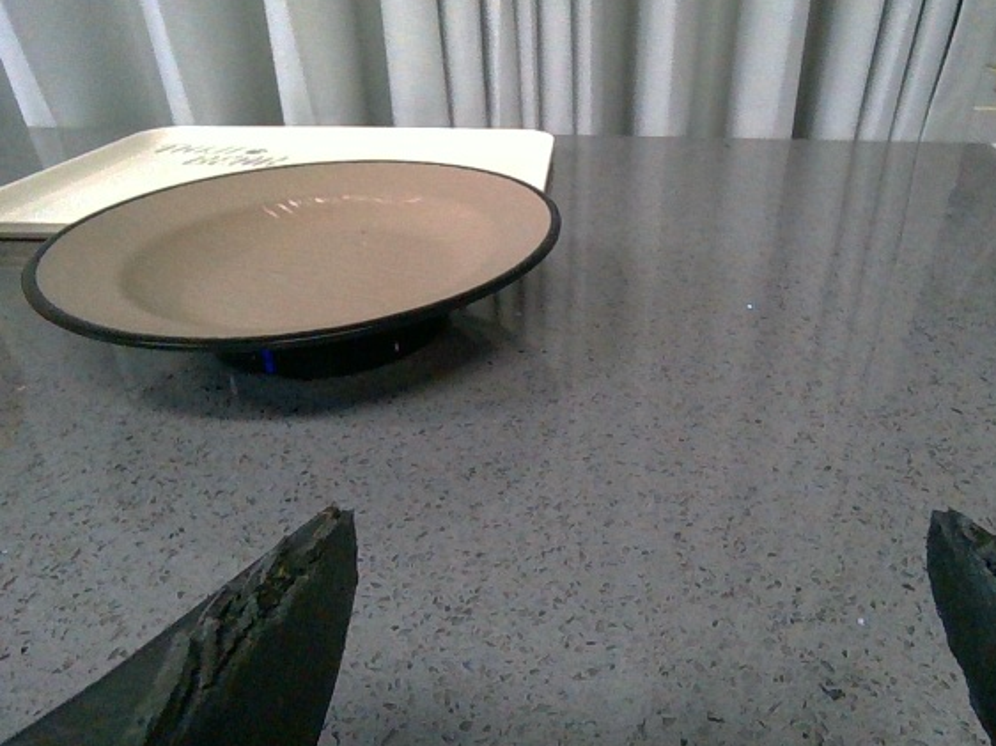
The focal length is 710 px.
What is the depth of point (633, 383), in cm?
30.7
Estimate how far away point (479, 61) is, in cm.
69.5
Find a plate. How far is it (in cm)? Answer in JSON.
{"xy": [293, 248], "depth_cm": 38.4}
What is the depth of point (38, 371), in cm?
31.6
